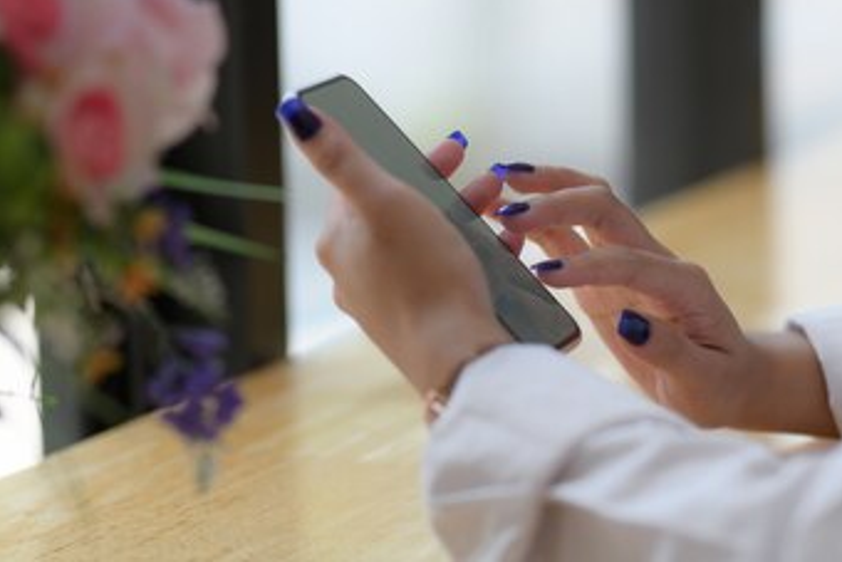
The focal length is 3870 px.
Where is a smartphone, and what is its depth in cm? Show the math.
Position in the image: (422, 177)
Endpoints: (328, 80), (570, 347)
Span in the image = sqrt((570 - 328)^2 + (347 - 80)^2) = 360 px
Actual span ≈ 15.5 cm
Depth = focal length * actual span / span in the image = 3870 * 15.5 / 360 = 166.6 cm
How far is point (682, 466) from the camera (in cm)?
146.8
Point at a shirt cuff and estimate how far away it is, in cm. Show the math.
Position in the image: (516, 441)
Endpoints: (434, 526), (588, 370)
Span in the image = sqrt((588 - 434)^2 + (526 - 370)^2) = 219 px
Actual span ≈ 8.3 cm
Depth = focal length * actual span / span in the image = 3870 * 8.3 / 219 = 146.7 cm
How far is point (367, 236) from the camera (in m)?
1.501
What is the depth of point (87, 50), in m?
1.305
